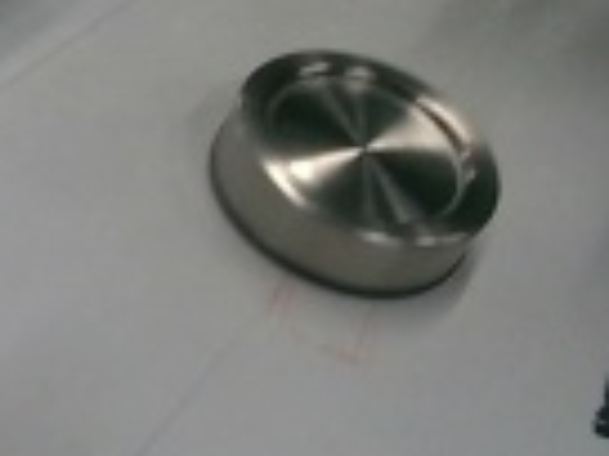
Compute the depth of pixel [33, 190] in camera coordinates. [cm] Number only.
23.5

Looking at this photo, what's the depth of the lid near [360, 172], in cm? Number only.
25.7

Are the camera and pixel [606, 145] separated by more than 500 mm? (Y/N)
N.

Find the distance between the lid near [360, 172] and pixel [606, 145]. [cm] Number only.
11.8

